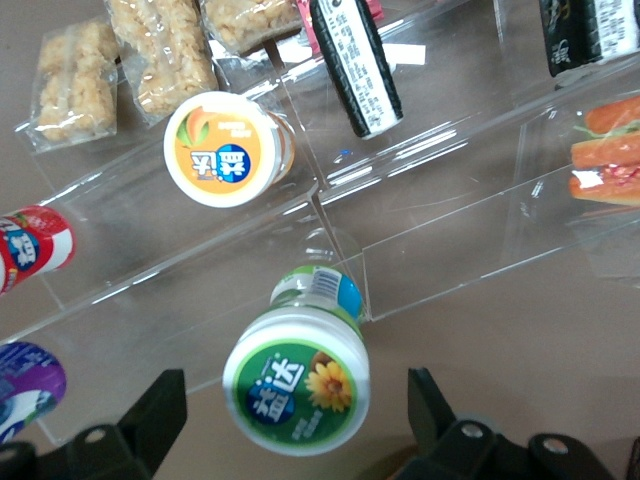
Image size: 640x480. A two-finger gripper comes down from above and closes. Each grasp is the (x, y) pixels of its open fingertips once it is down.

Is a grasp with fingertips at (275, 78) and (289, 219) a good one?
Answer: No

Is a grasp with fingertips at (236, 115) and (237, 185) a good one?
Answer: No

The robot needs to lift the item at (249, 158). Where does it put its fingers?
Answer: [[233, 78], [239, 218]]

